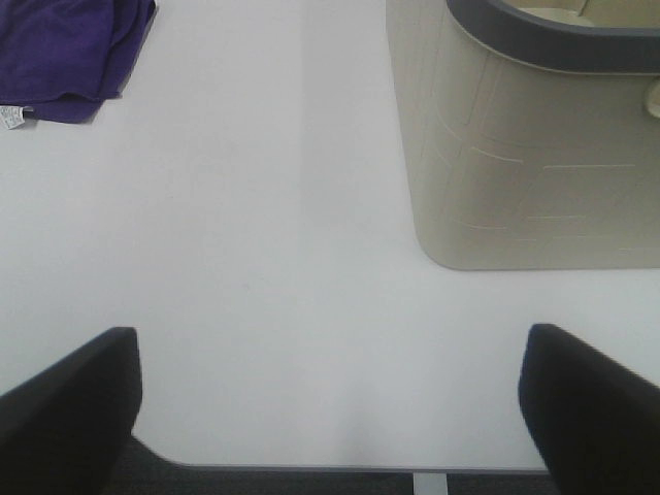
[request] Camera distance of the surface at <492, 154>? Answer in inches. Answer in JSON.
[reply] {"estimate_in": 10.1}
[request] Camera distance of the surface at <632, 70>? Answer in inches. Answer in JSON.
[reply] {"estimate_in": 7.8}
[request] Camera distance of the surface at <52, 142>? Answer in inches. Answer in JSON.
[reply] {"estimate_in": 17.0}
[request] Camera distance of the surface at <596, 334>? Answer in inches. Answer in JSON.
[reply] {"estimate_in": 13.6}
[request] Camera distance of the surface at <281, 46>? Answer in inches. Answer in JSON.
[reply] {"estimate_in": 19.8}
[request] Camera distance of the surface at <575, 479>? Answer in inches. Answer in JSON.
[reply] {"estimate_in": 3.9}
